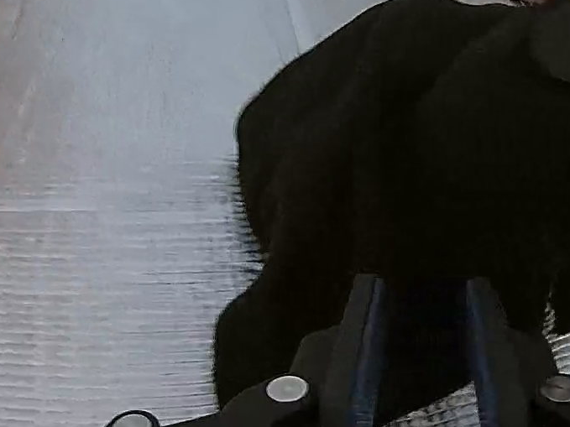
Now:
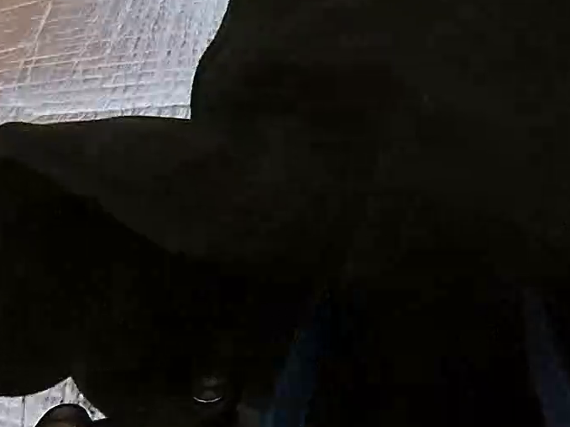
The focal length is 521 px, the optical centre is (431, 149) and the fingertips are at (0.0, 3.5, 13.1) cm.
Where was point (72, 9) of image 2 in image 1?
out of view
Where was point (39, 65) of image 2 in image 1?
out of view
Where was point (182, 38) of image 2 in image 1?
[71, 164]
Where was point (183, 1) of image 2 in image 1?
[72, 135]
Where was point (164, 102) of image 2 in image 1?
[65, 208]
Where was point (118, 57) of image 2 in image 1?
[28, 174]
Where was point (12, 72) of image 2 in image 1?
out of view
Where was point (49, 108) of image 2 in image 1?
out of view
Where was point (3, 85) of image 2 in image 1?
out of view
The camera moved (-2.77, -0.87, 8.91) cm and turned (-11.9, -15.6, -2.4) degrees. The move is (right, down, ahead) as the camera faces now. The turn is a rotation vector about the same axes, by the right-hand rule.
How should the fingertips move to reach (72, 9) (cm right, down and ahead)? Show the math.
In image 1: out of view, so can't triangulate
Estimated depth ≈ 18.3 cm
Right of the camera ≈ -15.8 cm
Down from the camera ≈ -6.1 cm
From the fingertips = (right, down, depth) - fingertips = (-15.8, -6.1, 18.3) - (0.0, 3.5, 13.1) = (-15.8, -9.6, 5.2) cm
Is that point where the fingertips would close? no
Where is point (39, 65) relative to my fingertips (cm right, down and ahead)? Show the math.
In image 1: out of view, so can't triangulate
Estimated depth ≈ 16.2 cm
Right of the camera ≈ -15.6 cm
Down from the camera ≈ -3.3 cm
From the fingertips = (right, down, depth) - fingertips = (-15.6, -3.3, 16.2) - (0.0, 3.5, 13.1) = (-15.6, -6.8, 3.1) cm
Is that point where the fingertips would close? no
